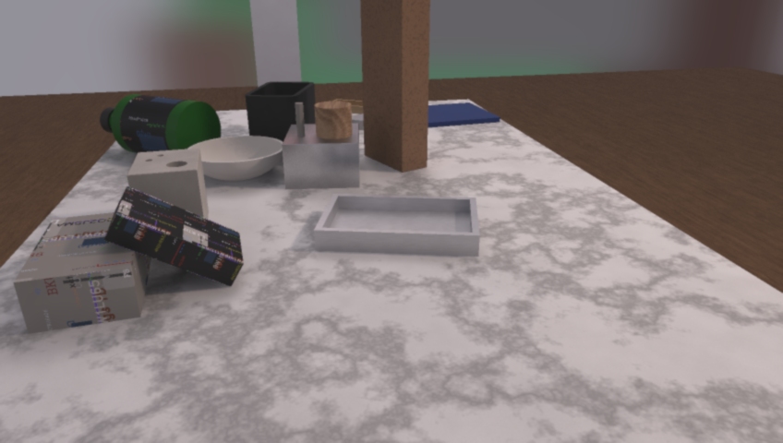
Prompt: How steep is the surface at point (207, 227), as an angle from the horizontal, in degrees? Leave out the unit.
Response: 32

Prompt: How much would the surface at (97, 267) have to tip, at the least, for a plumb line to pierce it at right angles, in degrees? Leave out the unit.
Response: 1

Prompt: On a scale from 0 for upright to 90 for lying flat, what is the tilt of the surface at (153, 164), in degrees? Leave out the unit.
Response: 89

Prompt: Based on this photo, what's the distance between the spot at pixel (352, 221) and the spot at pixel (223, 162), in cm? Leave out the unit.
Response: 15.8

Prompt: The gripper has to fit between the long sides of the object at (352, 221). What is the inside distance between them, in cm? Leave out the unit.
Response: 6.8

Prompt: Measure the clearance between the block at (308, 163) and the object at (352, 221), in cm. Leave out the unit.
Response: 6.1

